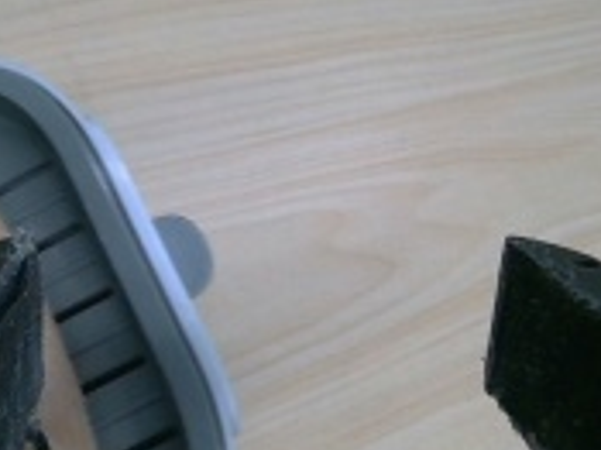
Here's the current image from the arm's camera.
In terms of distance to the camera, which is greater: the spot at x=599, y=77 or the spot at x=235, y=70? spot at x=599, y=77
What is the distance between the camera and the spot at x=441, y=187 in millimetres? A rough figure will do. 275
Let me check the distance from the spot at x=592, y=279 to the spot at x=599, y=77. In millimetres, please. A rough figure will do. 271
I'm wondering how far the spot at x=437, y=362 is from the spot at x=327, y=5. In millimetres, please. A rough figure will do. 139
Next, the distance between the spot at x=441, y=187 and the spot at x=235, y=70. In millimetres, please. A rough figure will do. 84
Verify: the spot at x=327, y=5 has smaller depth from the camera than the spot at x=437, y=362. No
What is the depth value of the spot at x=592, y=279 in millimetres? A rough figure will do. 89
